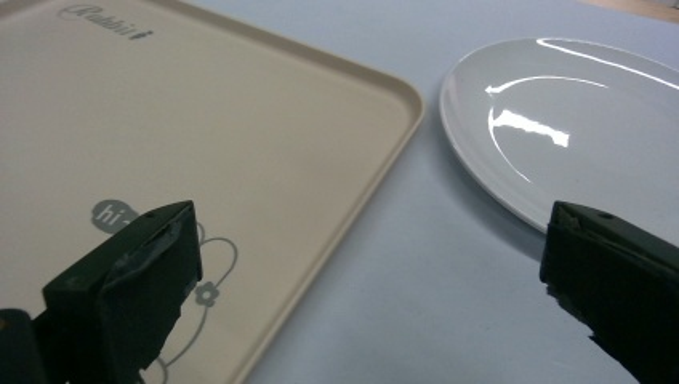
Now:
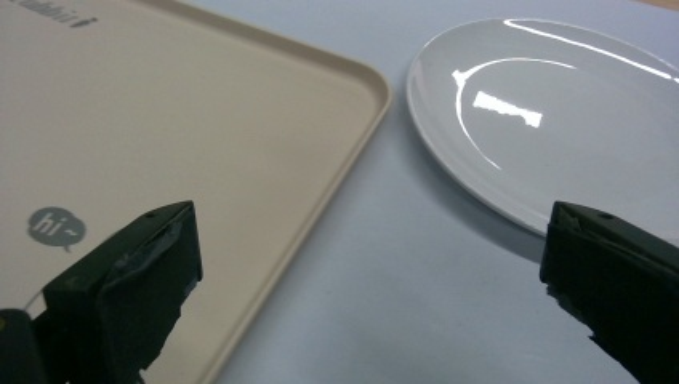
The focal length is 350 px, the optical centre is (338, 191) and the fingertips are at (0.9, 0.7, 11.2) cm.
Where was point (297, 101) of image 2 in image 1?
[333, 111]
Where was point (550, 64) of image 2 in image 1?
[581, 83]
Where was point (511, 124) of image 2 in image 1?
[540, 140]
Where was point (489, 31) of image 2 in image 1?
[521, 49]
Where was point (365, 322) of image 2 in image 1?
[394, 323]
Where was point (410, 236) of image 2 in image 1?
[440, 242]
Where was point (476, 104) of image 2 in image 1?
[507, 121]
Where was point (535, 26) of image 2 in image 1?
[567, 45]
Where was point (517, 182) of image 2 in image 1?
[546, 196]
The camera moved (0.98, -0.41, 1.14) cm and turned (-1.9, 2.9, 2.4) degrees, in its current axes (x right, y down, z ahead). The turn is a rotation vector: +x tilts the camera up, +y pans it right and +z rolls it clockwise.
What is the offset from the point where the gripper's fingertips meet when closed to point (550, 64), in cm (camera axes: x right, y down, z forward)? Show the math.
Same point in image 1: (581, 83)
Lens distortion: small
Corrected for the turn = (581, 83) rotated by (1.9, -2.9, -2.4) degrees = (553, 64)
Disparity in x = 553 - 550 = 3 px, too small to triangulate
Estimated depth ≈ 26.0 cm
Right of the camera ≈ 15.9 cm
Down from the camera ≈ -9.5 cm
From the fingertips = (right, down, depth) - fingertips = (15.9, -9.5, 26.0) - (0.9, 0.7, 11.2) = (15.0, -10.2, 14.8) cm
Between the fingers? no
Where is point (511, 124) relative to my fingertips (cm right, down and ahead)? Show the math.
Same point in image 1: (540, 140)
Lens distortion: small
Corrected for the turn = (540, 140) rotated by (1.9, -2.9, -2.4) degrees = (516, 122)
Disparity in x = 516 - 511 = 5 px, too small to triangulate
Estimated depth ≈ 22.3 cm
Right of the camera = (x - centre x) * depth / focal length = (511 - 338) * 22.3 / 350 = 11.0 cm
Down from the camera = (y - centre y) * depth / focal length = (124 - 191) * 22.3 / 350 = -4.3 cm
From the fingertips = (right, down, depth) - fingertips = (11.0, -4.3, 22.3) - (0.9, 0.7, 11.2) = (10.1, -5.0, 11.1) cm
Between the fingers? no
